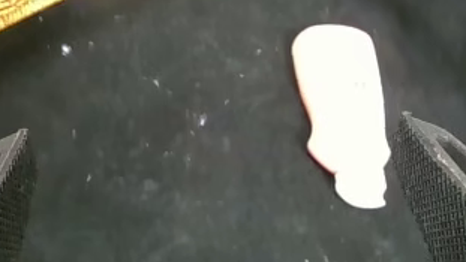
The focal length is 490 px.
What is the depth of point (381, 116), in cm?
29.8
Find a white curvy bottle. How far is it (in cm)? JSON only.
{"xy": [331, 50], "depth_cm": 30.3}
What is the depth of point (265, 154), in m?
0.292
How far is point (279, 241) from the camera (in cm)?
27.5
